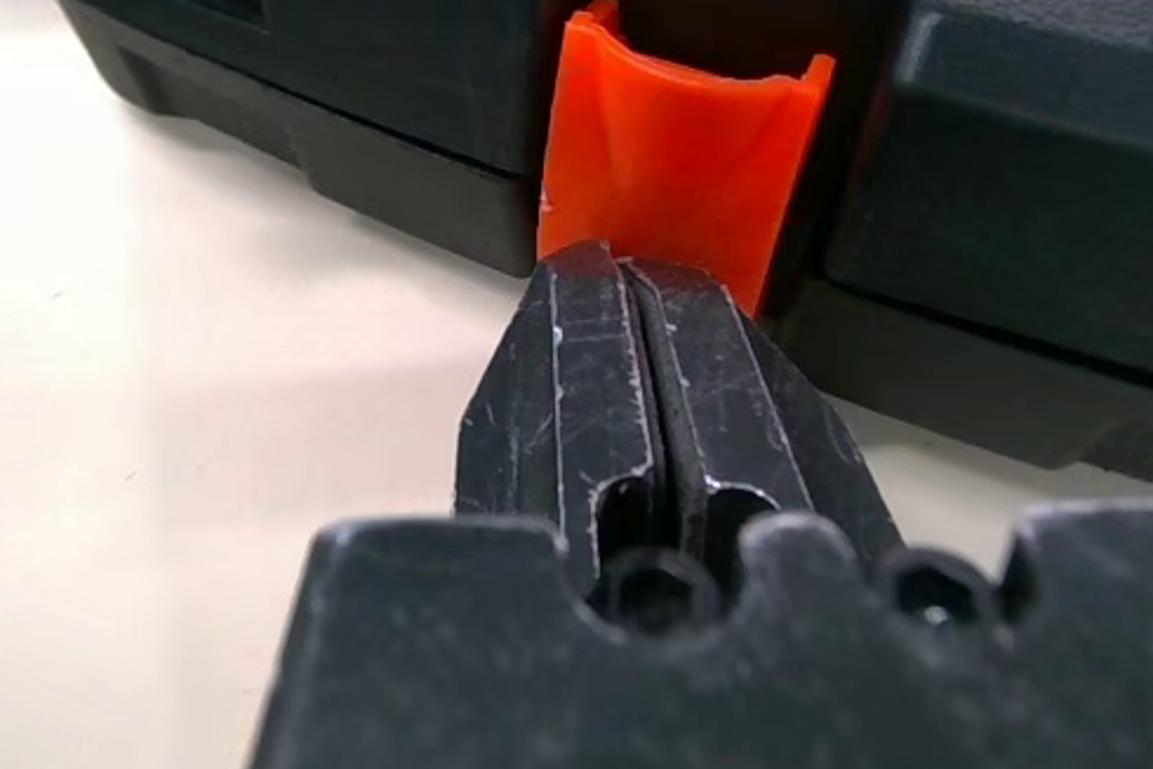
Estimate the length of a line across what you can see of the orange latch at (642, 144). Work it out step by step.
Actual size ≈ 2.7 cm
Edges: (549, 119), (794, 186)
Size in pixels = √((794 - 549)² + (186 - 119)²) = 254 px
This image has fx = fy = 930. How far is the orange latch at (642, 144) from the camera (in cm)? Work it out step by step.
Distance from the camera = focal length × actual size / size in pixels = 930 × 2.7 / 254 = 9.9 cm
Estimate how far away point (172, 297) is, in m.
0.14
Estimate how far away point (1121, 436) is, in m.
0.11
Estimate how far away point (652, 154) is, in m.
0.09
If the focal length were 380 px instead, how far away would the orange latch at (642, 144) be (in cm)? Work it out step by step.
Distance from the camera = focal length × actual size / size in pixels = 380 × 2.7 / 254 = 4.0 cm
